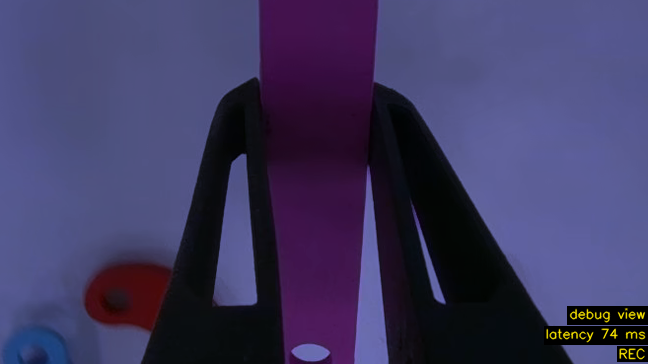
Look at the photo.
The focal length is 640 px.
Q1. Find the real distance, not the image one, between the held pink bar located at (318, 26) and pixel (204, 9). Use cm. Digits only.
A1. 9.2

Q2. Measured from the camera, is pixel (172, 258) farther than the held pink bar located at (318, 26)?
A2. Yes.

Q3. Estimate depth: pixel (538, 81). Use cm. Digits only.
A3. 21.4

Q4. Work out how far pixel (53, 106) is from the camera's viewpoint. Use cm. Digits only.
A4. 19.2

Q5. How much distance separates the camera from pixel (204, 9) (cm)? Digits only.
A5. 19.2

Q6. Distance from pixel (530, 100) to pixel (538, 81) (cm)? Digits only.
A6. 0.7

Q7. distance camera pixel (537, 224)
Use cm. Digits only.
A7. 22.6

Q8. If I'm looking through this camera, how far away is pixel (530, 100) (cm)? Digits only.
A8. 21.5

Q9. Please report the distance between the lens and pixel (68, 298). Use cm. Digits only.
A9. 20.7

